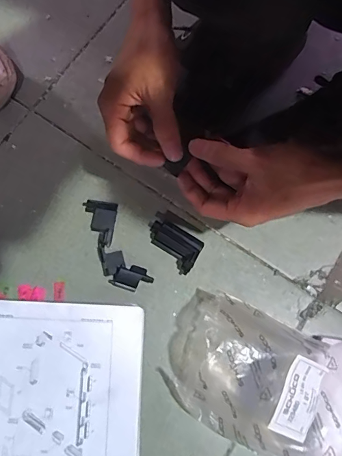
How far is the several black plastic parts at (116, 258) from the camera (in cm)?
45.5
